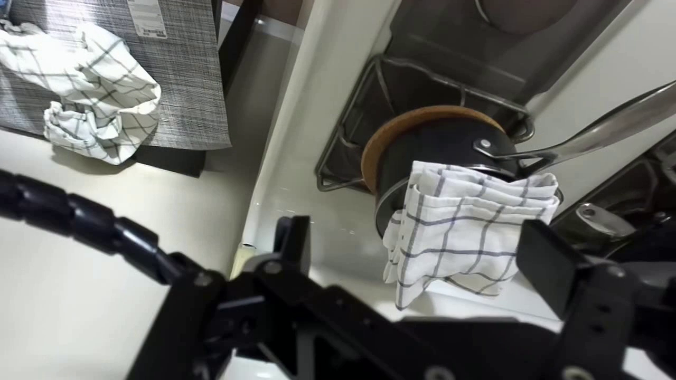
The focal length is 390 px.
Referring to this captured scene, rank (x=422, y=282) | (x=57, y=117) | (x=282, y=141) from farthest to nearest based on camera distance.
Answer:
(x=57, y=117), (x=282, y=141), (x=422, y=282)

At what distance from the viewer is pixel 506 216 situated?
34.5cm

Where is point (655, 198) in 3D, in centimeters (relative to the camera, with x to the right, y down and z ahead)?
(41.5, 0.9, 51.1)

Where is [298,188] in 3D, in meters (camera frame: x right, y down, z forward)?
(-0.064, -0.006, 0.601)

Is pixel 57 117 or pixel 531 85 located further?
pixel 57 117

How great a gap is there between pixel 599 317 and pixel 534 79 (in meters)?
0.415

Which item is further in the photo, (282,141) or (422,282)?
(282,141)

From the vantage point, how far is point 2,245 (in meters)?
0.678

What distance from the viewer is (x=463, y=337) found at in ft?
0.296

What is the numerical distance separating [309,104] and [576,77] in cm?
30.4

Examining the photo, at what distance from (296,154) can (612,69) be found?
386mm

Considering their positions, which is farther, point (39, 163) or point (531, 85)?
point (39, 163)

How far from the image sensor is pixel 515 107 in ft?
1.499

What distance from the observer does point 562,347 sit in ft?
0.250

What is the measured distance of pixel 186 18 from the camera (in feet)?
1.860

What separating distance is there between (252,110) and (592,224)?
0.813 meters

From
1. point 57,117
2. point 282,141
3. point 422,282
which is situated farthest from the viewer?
point 57,117

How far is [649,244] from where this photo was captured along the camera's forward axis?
0.508 metres

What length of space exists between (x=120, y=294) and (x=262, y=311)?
2.269ft

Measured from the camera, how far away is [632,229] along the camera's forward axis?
453mm

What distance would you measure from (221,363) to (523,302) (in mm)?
702

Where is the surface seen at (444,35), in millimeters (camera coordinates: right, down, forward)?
(110, -166, 409)

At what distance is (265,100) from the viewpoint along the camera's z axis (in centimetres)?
105.3
